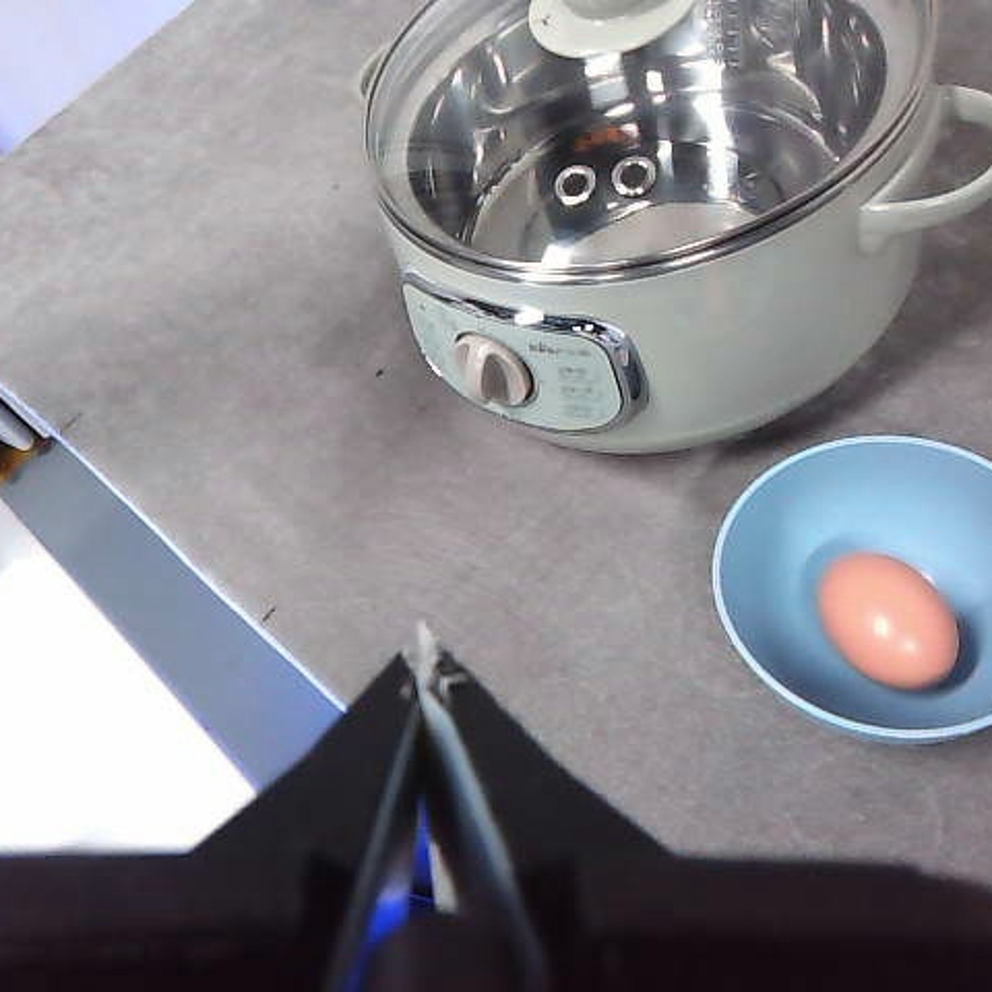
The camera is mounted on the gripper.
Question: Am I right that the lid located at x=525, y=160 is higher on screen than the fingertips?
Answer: Yep.

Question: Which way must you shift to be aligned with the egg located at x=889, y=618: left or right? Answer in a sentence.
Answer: With the gripper as reference, the egg located at x=889, y=618 sits to the right.

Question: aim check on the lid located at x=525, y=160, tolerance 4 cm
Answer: nope

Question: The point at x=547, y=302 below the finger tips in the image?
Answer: Nope.

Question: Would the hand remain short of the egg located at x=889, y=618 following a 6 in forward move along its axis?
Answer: yep

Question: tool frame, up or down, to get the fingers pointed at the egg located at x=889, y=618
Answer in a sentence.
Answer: In the gripper's frame, the vertical direction toward the egg located at x=889, y=618 is down.

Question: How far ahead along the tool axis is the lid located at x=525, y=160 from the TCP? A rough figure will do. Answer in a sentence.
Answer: The approach depth from the fingertips to the lid located at x=525, y=160 is about 39 cm.

